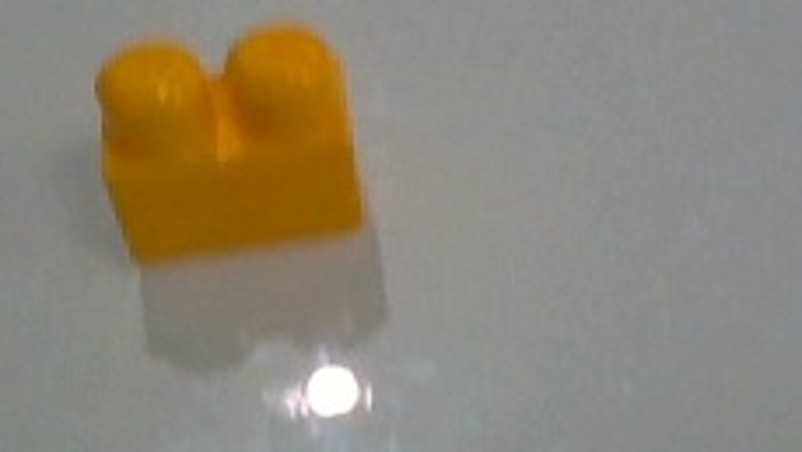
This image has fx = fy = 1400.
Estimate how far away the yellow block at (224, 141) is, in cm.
34.9
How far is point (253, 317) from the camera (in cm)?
36.6
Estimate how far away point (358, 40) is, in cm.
42.9
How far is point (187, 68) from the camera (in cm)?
34.7
